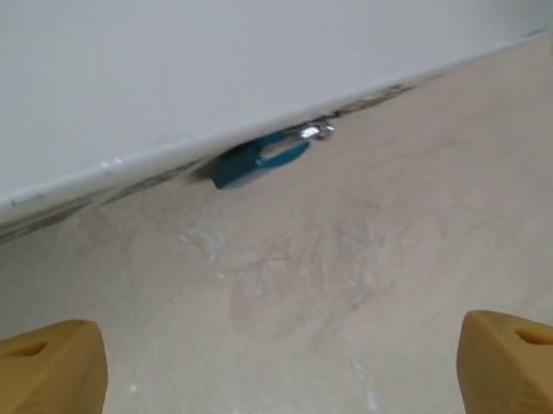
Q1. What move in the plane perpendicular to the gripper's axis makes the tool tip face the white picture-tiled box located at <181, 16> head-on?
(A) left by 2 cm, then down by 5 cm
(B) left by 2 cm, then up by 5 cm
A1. B

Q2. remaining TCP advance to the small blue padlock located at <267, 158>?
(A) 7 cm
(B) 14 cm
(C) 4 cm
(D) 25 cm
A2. A

